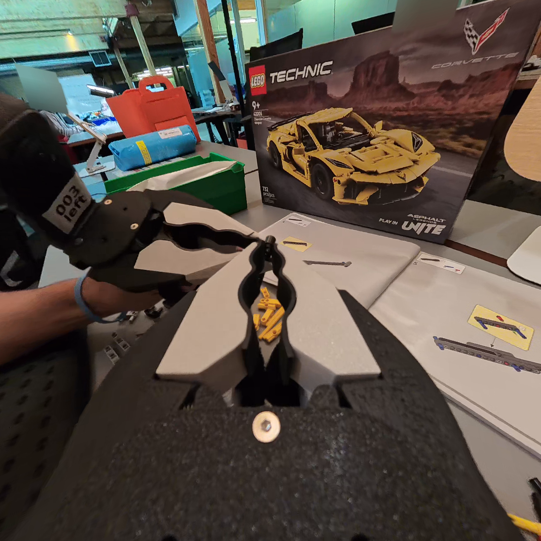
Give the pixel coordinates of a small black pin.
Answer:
(268, 241)

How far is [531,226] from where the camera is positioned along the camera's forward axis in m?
0.361

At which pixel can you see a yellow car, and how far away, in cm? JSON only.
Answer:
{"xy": [380, 132], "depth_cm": 32.7}

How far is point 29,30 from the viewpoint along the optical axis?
4097 millimetres

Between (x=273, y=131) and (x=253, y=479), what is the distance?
504 millimetres

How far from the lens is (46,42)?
4.358 meters

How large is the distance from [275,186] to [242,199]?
3.33 inches

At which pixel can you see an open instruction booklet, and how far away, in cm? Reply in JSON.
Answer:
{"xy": [439, 307], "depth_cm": 26.5}

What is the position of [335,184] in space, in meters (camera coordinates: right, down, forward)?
(0.119, -0.157, 0.416)

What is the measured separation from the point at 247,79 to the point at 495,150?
2.124 m

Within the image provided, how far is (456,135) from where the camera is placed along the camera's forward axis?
10.98 inches

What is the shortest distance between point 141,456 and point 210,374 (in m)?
0.022

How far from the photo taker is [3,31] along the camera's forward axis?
394.9cm

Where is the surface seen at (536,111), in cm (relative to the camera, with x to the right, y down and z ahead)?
(27.2, -16.3, 23.2)

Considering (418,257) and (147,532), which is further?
(418,257)

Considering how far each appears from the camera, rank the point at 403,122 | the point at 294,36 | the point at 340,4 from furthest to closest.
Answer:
the point at 340,4, the point at 294,36, the point at 403,122

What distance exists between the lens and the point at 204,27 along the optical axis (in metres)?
3.939

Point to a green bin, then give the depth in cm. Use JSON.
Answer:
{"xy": [219, 187], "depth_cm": 48.9}

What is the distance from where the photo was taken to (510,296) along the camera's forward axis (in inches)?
10.40

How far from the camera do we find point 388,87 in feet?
0.971

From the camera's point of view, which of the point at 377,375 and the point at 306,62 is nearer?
the point at 377,375
